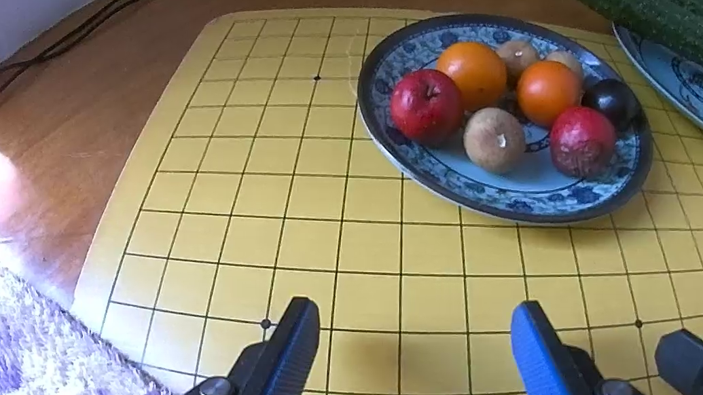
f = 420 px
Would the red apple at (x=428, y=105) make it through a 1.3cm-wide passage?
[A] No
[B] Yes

A

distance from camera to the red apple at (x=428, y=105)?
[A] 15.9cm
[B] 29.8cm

A

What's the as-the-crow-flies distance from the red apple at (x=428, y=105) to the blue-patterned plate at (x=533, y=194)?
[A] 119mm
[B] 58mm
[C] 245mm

B

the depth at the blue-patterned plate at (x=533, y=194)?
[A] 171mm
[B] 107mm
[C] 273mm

A

